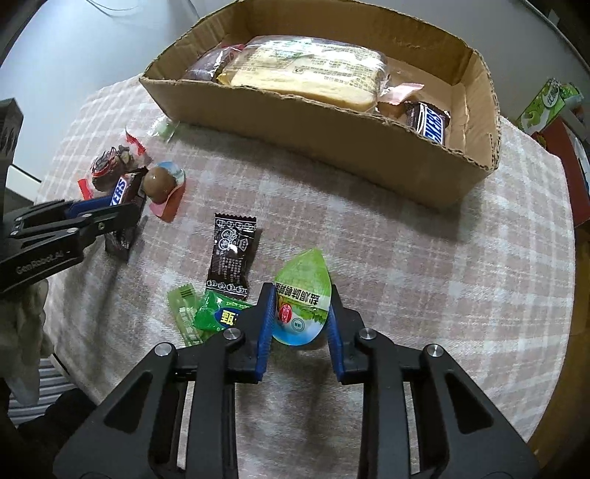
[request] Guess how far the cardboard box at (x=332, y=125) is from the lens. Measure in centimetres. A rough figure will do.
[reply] 10 cm
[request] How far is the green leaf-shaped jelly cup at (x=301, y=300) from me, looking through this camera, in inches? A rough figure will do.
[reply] 4 in
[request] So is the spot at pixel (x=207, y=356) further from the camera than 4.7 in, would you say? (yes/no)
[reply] no
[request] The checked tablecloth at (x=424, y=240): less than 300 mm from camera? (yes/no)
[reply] yes
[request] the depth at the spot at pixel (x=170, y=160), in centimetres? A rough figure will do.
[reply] 17 cm
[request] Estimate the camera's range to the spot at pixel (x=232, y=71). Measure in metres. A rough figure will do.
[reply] 0.14 m
